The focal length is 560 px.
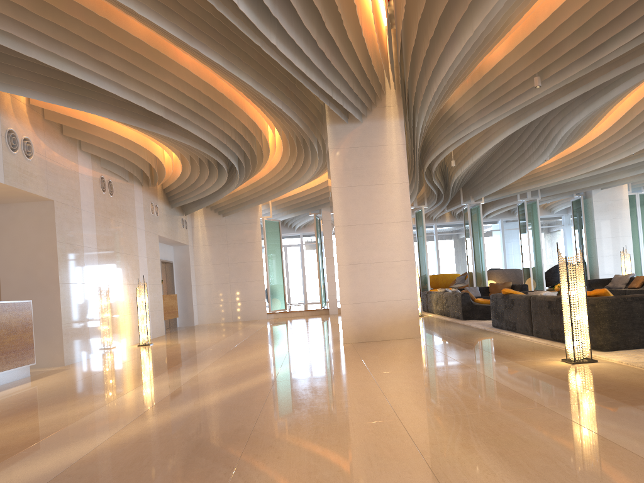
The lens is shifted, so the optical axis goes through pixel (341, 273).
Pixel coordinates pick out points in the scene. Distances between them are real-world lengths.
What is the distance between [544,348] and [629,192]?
1542 centimetres

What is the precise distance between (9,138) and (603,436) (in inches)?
312

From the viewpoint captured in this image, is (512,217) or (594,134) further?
(512,217)

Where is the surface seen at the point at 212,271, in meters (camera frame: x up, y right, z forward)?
(0.08, -4.30, 18.60)

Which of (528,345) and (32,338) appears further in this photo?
(32,338)

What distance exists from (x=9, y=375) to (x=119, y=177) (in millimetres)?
5747

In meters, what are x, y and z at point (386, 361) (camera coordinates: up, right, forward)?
(-1.03, 0.53, 6.50)

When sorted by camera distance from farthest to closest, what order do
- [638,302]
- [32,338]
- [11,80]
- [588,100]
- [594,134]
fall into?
[594,134] > [588,100] > [32,338] > [11,80] > [638,302]

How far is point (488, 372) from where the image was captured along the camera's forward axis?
528cm

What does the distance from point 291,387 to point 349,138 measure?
496 centimetres

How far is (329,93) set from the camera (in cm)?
752

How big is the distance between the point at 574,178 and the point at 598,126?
3.75m

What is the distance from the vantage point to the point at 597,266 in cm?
1897

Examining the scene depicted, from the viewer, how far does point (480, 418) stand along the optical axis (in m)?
3.61

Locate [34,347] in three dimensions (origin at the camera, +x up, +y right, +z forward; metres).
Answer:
(-1.03, -4.30, 7.82)

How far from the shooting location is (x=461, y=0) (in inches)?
224

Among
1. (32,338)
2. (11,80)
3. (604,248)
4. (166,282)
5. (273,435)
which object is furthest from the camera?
(604,248)

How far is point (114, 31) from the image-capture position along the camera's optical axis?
20.3ft

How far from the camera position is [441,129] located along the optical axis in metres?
10.8

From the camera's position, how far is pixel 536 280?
64.6ft

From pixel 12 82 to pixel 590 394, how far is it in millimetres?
6981

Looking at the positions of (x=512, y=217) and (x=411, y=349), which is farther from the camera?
(x=512, y=217)

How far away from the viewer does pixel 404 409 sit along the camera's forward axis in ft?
13.2
